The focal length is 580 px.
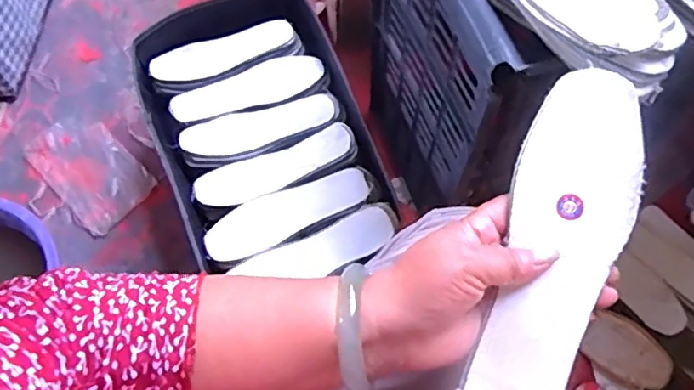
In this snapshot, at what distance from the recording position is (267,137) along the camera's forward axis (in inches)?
32.62

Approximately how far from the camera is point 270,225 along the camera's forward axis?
29.31 inches

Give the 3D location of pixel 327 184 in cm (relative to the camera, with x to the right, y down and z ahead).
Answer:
(-2.5, -1.4, 76.9)

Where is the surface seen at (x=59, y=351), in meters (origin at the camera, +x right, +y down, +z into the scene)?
(-0.153, 0.083, 0.310)

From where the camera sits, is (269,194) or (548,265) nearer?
(548,265)

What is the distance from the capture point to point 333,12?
1022 mm

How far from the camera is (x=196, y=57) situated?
0.896m

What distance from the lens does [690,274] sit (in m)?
0.860

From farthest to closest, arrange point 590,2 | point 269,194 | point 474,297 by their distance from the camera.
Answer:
point 269,194 → point 590,2 → point 474,297

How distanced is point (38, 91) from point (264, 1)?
47.0 centimetres

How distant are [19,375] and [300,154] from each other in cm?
55.7

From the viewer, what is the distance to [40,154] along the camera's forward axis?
3.182 ft

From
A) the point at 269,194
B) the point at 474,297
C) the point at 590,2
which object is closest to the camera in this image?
the point at 474,297

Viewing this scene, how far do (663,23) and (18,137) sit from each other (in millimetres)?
996

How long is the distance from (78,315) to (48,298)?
0.020 metres

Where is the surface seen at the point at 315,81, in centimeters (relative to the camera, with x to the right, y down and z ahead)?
(-4.7, -17.3, 87.4)

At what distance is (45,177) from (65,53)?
9.61 inches

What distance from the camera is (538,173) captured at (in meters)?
0.348

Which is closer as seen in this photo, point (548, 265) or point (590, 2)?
point (548, 265)

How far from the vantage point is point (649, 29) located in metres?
0.442

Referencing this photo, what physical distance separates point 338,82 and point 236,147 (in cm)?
17.5

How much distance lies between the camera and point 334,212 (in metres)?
0.750
